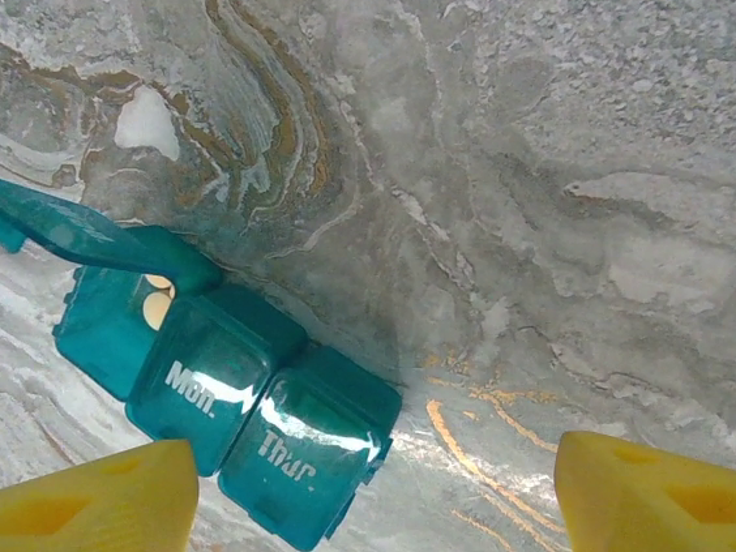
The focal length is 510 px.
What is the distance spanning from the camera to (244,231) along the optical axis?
134mm

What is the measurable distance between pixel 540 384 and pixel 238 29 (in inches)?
4.43

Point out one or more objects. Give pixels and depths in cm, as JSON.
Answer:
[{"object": "teal pill box", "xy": [231, 399], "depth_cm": 11.5}]

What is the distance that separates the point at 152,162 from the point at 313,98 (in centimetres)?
5.1

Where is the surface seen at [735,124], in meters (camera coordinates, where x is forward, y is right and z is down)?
(0.097, 0.071, -0.029)

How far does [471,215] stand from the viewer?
116 mm

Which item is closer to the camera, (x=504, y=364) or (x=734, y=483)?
(x=734, y=483)

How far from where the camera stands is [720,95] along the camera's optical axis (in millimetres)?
97

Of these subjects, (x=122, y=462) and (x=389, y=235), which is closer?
(x=122, y=462)

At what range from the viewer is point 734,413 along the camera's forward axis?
0.349 ft

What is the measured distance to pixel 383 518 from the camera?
0.450 feet

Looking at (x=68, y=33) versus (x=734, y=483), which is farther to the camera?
(x=68, y=33)

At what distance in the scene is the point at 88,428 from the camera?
16.5 centimetres

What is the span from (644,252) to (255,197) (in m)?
0.092

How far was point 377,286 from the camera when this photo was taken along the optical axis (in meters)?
0.126

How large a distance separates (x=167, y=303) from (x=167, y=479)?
55mm

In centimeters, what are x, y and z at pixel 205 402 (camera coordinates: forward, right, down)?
(11.7, -3.7, 2.9)

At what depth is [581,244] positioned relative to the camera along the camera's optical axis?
0.110 metres
